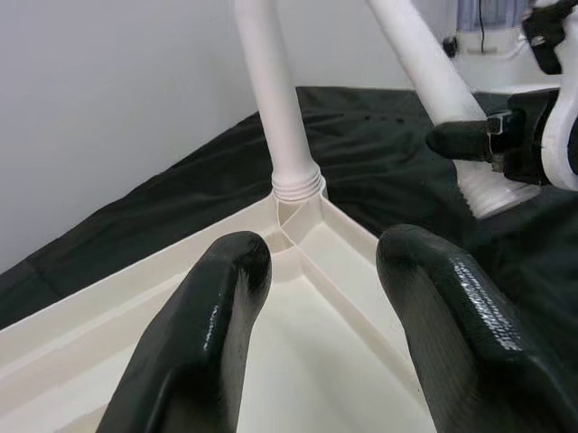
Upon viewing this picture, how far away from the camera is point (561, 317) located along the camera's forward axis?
22.5cm

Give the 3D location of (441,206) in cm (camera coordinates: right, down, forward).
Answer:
(13.0, -0.8, 31.9)

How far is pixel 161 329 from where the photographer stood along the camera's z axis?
6.2 cm

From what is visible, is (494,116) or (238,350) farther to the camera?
(494,116)

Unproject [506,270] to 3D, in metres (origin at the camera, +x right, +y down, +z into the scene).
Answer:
(0.152, 0.039, 0.258)

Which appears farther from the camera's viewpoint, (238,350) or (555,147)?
(555,147)

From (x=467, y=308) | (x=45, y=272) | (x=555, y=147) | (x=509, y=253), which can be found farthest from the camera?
(x=45, y=272)

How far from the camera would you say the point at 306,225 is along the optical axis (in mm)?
316

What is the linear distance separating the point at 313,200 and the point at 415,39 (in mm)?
147

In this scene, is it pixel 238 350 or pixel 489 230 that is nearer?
pixel 238 350

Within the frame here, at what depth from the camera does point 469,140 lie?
235 millimetres

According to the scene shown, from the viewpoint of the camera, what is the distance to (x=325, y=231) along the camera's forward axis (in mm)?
313

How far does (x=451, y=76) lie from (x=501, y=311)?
0.829 feet

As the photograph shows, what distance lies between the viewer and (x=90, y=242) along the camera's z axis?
420mm

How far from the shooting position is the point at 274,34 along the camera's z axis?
266 millimetres

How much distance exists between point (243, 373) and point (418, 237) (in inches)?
1.90

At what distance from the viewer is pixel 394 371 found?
20.2 cm

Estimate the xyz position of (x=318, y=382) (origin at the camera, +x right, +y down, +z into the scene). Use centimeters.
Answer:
(1.5, 9.5, 20.8)

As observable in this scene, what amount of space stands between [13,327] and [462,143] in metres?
0.327

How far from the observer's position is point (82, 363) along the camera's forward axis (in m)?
0.250

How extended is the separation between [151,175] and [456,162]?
434mm

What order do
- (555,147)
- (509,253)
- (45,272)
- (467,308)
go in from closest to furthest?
(467,308) < (555,147) < (509,253) < (45,272)

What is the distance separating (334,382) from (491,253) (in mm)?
154
